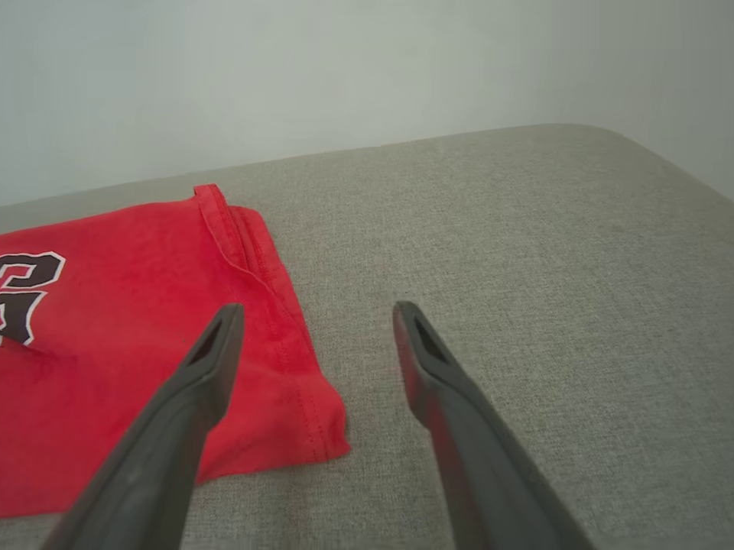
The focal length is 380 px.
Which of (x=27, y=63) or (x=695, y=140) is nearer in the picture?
(x=27, y=63)

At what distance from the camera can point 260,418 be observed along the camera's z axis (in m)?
0.15

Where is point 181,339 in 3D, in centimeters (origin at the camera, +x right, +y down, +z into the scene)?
(-9.4, 3.3, 18.3)

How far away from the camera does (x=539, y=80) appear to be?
0.51 metres

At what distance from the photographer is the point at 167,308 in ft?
0.66

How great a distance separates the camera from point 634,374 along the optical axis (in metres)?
0.17

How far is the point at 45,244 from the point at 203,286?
0.393ft

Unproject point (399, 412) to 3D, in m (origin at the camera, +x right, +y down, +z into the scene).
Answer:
(0.014, 0.060, 0.164)

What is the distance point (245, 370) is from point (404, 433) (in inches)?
2.92

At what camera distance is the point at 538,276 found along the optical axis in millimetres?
220

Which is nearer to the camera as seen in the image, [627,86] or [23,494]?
[23,494]

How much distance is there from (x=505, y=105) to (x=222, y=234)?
0.45m

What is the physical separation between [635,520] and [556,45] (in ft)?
1.75

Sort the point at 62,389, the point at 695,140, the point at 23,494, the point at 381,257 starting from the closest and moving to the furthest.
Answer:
1. the point at 23,494
2. the point at 62,389
3. the point at 381,257
4. the point at 695,140

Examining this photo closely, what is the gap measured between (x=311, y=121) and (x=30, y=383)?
0.45 meters

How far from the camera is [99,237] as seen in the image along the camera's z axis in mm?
225

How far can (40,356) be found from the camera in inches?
7.12

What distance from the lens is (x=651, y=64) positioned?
1.650 feet

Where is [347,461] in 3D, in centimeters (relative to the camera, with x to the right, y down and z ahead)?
(-0.8, 7.6, 15.1)

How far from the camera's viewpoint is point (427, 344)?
95mm

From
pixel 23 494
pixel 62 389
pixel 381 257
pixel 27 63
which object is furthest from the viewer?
pixel 27 63

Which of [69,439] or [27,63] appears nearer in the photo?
[69,439]

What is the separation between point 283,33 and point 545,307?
444 millimetres
